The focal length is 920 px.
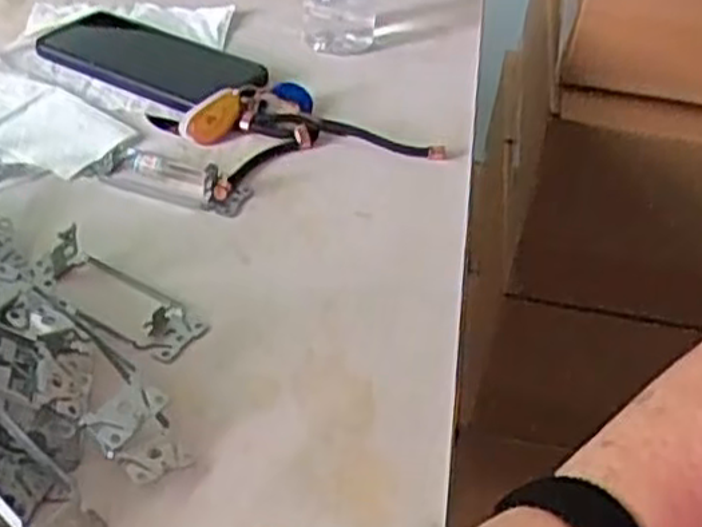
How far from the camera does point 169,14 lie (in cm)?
71.2

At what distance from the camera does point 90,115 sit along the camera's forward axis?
1.934 feet

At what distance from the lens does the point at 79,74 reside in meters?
0.627

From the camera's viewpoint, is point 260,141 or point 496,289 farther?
point 496,289

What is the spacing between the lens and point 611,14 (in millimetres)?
791

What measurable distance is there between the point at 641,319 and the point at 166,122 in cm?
54.7

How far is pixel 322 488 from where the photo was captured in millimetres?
384

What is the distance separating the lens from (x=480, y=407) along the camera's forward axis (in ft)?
3.183

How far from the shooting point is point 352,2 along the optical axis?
69.9cm

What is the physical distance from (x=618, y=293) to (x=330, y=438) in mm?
578

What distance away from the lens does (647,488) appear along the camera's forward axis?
1.063 feet

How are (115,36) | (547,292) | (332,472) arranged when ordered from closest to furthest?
(332,472), (115,36), (547,292)

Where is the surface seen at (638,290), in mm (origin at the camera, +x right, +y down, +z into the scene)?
(279, 27, 914)

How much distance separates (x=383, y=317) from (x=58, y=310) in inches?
6.38

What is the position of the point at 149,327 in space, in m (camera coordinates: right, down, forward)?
(-0.097, 0.031, 0.436)

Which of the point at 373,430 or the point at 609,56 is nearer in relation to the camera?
the point at 373,430

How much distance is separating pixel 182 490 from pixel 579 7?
0.606 m

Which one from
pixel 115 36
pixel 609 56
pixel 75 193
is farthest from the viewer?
pixel 609 56

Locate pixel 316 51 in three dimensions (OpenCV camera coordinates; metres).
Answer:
(-0.027, -0.160, 0.694)

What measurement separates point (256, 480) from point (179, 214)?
0.190 metres

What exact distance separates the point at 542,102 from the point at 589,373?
0.370 m

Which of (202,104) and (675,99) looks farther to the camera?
(675,99)

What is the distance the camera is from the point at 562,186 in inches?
33.09
